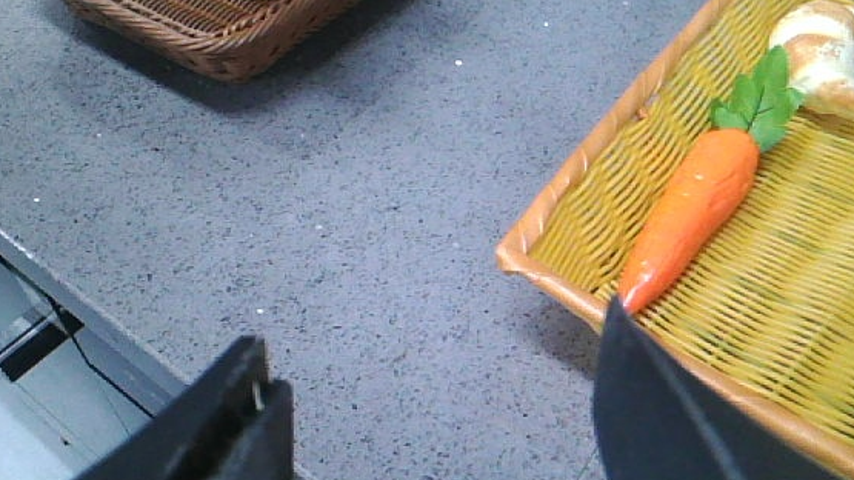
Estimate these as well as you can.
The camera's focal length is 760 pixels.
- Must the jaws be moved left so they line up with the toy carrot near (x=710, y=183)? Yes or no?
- No.
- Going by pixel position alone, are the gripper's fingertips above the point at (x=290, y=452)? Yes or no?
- Yes.
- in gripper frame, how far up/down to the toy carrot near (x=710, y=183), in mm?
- You'd move 76 mm down.
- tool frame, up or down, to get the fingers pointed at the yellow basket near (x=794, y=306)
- The gripper should go down.
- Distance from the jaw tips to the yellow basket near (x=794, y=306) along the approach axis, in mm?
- The yellow basket near (x=794, y=306) is 247 mm ahead.
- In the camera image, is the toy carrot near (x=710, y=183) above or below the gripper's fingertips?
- In the camera image, the toy carrot near (x=710, y=183) is above the gripper's fingertips.
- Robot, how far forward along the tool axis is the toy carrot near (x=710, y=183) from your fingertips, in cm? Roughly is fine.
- The toy carrot near (x=710, y=183): 29 cm.
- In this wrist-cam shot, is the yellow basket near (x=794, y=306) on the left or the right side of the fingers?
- Should be right.
